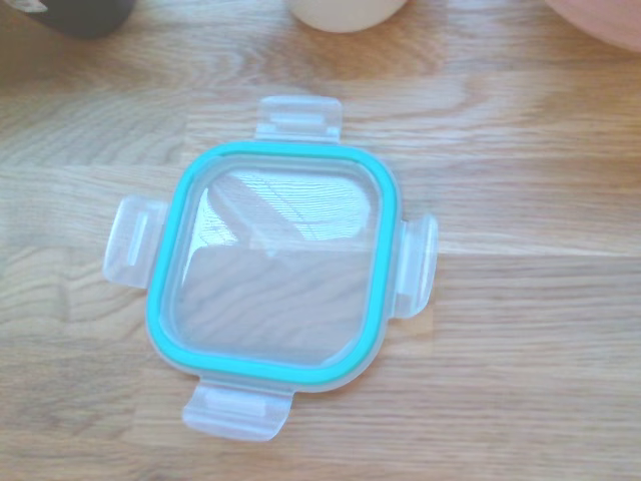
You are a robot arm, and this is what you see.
From where the picture was taken, the spot at (303, 154) is about 327 mm away.
From where the picture was taken, the spot at (282, 41) is about 363 mm away.
From where the picture was taken, the spot at (48, 461) is about 311 mm away.
From where the picture was taken, the spot at (459, 33) is about 338 mm away.
From where the picture was taken, the spot at (208, 110) is about 359 mm away.
